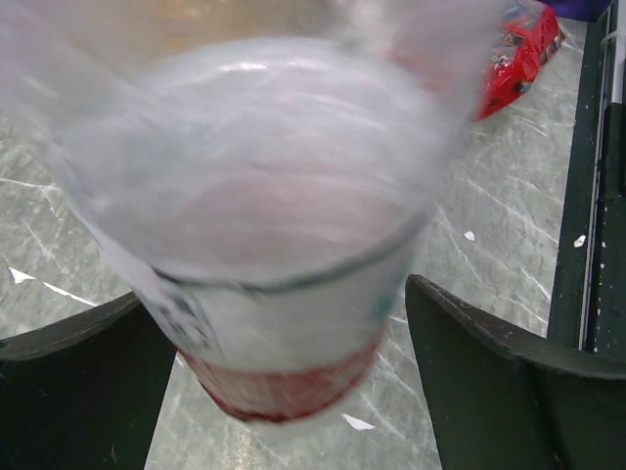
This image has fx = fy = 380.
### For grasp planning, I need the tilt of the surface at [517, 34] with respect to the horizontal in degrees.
8 deg

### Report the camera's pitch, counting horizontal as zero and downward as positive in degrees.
63 deg

